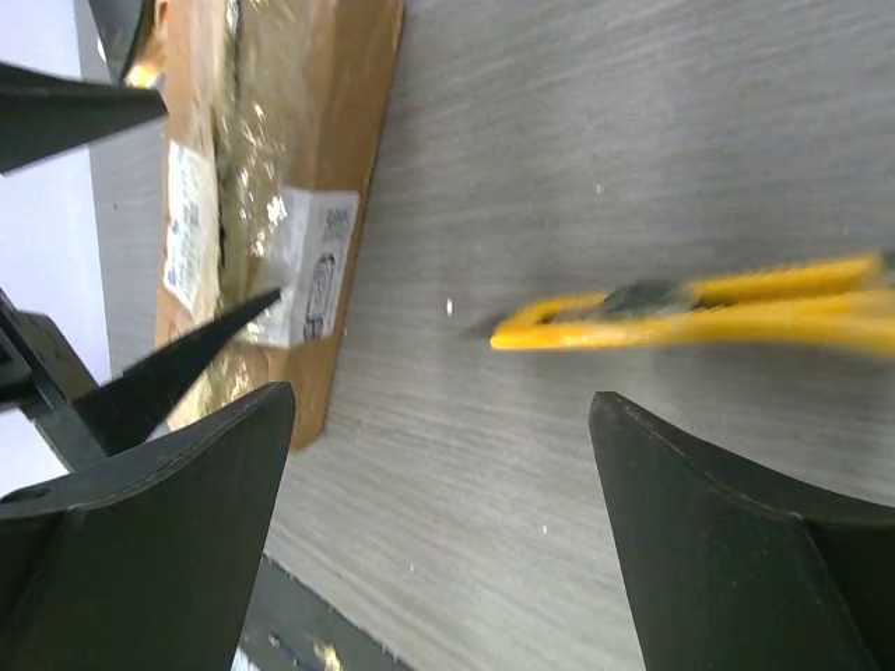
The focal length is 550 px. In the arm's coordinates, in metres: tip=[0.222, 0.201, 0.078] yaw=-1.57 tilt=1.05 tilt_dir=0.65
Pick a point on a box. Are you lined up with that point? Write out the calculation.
Box: pixel (277, 84)
Spot straight below the gripper: (575, 372)
Gap right in the picture ≈ -0.096 m
Gap up in the picture ≈ 0.107 m
Picture right, in the arm's axes = (cos(yaw), sin(yaw)) = (cos(-1.57), sin(-1.57)) = (0.001, -1.000)
Picture up, in the arm's axes = (-sin(yaw), cos(yaw)) = (1.000, 0.001)
Move = gap right × picture right + gap up × picture up = -0.096 × (0.001, -1.000) + 0.107 × (1.000, 0.001) = (0.107, 0.096) m
Goal = tip + move = (0.222, 0.201) + (0.107, 0.096) = (0.329, 0.297) m
Distance to move = √(0.107² + 0.096²) = 0.144 m
Lined up (within 0.02 m)? 0.144 ≥ 0.02, so no
